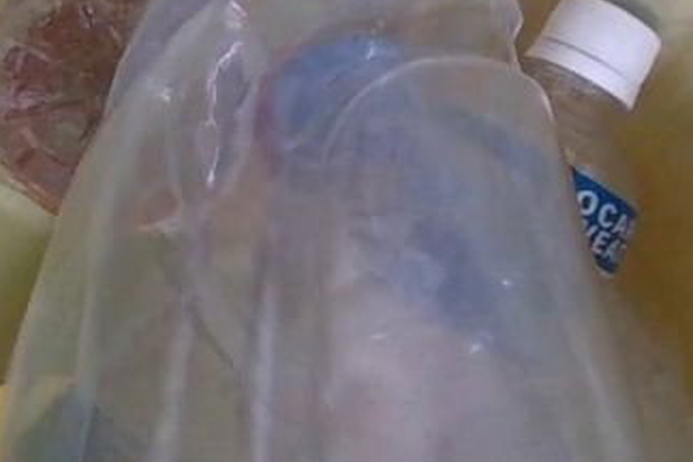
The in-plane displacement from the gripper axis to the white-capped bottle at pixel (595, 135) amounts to 3.7cm right and 2.5cm down.
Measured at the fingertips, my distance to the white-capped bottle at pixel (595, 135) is 13.0cm.
